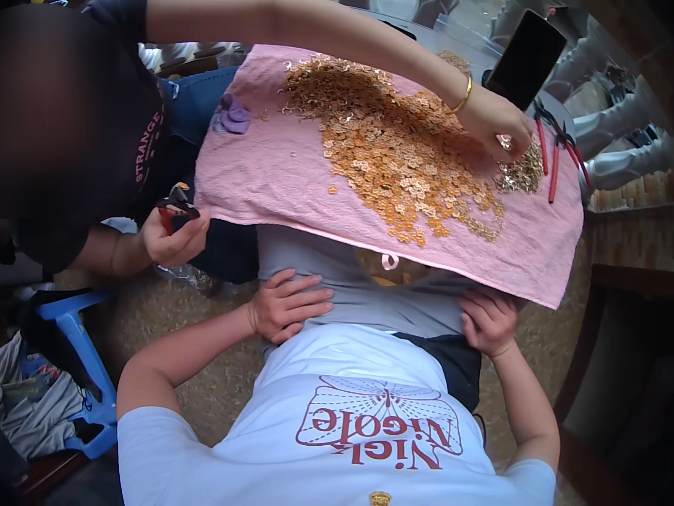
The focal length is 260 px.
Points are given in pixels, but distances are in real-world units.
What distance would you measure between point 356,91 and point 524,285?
350 millimetres

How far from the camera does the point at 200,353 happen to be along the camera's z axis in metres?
0.328

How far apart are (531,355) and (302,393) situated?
3.578 feet

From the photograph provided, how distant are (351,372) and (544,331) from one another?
1.040 meters

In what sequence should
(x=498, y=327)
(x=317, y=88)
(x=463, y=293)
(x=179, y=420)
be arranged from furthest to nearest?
(x=463, y=293) > (x=498, y=327) > (x=317, y=88) > (x=179, y=420)

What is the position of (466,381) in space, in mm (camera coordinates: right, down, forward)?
(198, 197, 325)

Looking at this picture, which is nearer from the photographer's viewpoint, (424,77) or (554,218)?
(424,77)

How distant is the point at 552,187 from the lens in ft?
0.937

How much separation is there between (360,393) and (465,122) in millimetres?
299

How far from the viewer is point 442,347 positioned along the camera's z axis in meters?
0.347

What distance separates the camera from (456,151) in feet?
0.969

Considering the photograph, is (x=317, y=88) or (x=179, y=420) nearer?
(x=179, y=420)

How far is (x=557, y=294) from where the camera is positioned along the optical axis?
29.0 cm

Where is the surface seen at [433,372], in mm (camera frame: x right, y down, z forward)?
(127, 158, 298)

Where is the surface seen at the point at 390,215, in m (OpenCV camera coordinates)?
(0.064, -0.044, 0.301)

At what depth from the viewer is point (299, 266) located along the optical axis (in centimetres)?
37.9

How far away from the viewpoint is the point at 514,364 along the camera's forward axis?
12.42 inches

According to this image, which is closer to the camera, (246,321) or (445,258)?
(445,258)

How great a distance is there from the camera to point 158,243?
23.2 cm

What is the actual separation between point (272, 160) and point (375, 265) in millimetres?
570

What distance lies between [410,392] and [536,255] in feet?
0.883

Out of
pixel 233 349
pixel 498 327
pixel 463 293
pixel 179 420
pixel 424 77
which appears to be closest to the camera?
pixel 179 420

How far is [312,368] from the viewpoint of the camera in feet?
0.909
